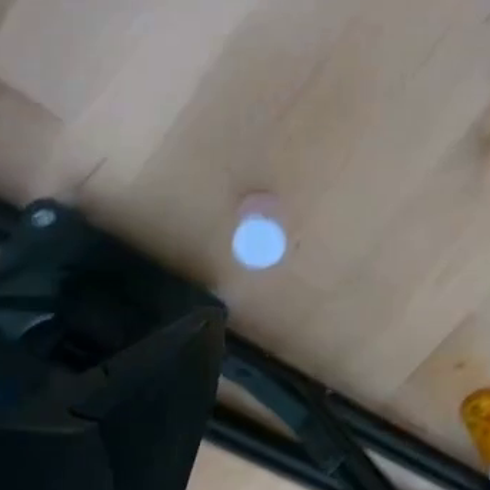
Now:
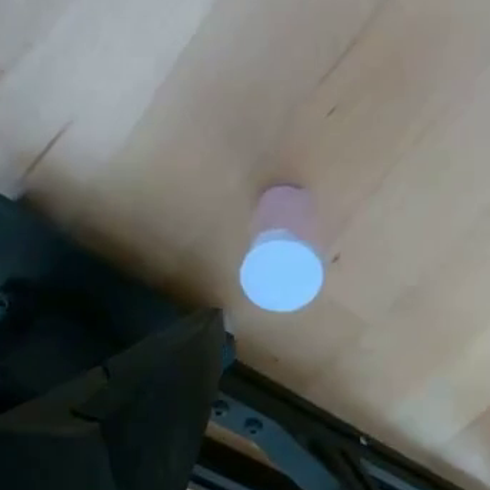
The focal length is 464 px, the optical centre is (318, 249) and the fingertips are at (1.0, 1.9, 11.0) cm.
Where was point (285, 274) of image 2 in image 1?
[262, 257]
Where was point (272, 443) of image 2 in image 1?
[259, 387]
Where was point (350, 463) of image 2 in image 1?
[324, 408]
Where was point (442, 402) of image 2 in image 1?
[389, 356]
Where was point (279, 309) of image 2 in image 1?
[259, 284]
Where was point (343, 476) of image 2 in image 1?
[322, 422]
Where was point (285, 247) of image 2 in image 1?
[260, 237]
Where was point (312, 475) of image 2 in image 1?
[295, 417]
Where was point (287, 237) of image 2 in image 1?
[262, 229]
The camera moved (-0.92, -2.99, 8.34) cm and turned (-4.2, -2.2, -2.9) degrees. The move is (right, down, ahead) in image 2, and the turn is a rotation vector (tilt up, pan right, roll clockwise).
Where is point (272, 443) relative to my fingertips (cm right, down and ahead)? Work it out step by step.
In image 1: (259, 387)
Lens distortion: small
Corrected for the turn = (259, 387) rotated by (4.2, 2.2, 2.9) degrees = (272, 348)
Disparity in y = 348 − 443 = -95 px
Pixels from centre = 348 − 249 = 99 px
Depth = (focal length × move down − pixels from centre × move ahead) / disparity = (464 × (-2.99) − 99 × 8.34) / (-95) = (-1387.36 − 825.66) / (-95) = -2213.02 / (-95) = 23.3 cm
Right of the camera = (x − centre x) × depth / focal length = (272 − 318) × 23.3 / 464 = -2.3 cm
Down from the camera = (y − centre y) × depth / focal length = (443 − 249) × 23.3 / 464 = 9.7 cm
From the fingertips = (right, down, depth) − fingertips = (-2.3, 9.7, 23.3) − (1.0, 1.9, 11.0) = (-3.3, 7.8, 12.3) cm
Would closing now pinch that exact spot? no
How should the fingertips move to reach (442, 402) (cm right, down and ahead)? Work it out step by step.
In image 1: (389, 356)
Lens distortion: small
Corrected for the turn = (389, 356) rotated by (4.2, 2.2, 2.9) degrees = (402, 325)
Disparity in y = 325 − 402 = -77 px
Pixels from centre = 325 − 249 = 76 px
Depth = (focal length × move down − pixels from centre × move ahead) / disparity = (464 × (-2.99) − 76 × 8.34) / (-77) = (-1387.36 − 633.84) / (-77) = -2021.2 / (-77) = 26.2 cm
Right of the camera = (x − centre x) × depth / focal length = (442 − 318) × 26.2 / 464 = 7.0 cm
Down from the camera = (y − centre y) × depth / focal length = (402 − 249) × 26.2 / 464 = 8.6 cm
From the fingertips = (right, down, depth) − fingertips = (7.0, 8.6, 26.2) − (1.0, 1.9, 11.0) = (6.0, 6.7, 15.2) cm
Would closing now pinch that exact spot? no
